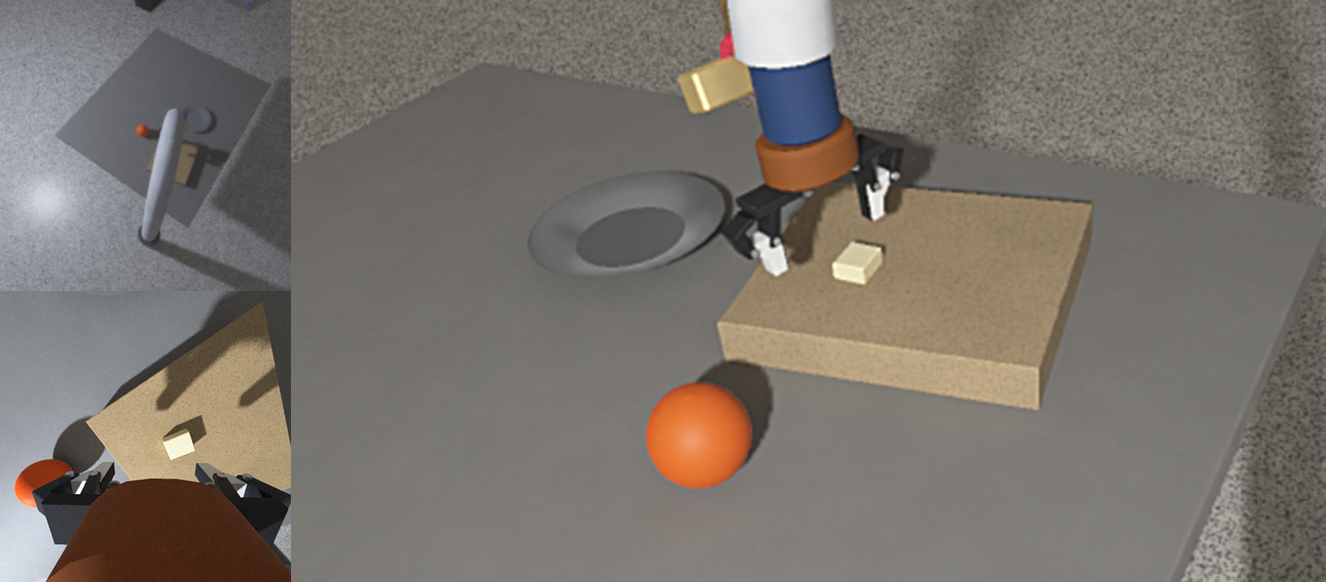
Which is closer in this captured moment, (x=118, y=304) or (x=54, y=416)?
(x=118, y=304)

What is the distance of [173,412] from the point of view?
119 mm

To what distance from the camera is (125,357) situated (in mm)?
133

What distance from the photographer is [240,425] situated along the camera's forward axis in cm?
12.3

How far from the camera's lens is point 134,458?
0.133 metres

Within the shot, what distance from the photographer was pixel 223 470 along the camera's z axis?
138mm

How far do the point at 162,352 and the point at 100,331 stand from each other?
6.6 cm

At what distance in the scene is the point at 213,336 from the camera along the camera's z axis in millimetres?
102

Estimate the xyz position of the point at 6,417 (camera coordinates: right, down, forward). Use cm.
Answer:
(-17.6, -2.1, 15.1)

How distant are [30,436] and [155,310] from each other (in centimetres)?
20.7

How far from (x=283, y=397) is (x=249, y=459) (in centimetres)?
8.7

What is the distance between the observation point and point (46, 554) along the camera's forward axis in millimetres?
229

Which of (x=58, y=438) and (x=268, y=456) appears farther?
(x=58, y=438)

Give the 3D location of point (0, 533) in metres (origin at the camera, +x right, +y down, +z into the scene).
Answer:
(-0.273, 0.184, 0.210)

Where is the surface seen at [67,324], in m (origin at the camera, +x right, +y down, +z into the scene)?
(-0.078, -0.110, 0.125)

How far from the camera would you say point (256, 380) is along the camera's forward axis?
11.1 cm

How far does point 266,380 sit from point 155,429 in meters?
0.110

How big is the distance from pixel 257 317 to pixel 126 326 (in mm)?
111

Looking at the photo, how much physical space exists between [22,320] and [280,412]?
10.62 inches

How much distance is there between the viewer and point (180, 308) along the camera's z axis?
0.402 ft
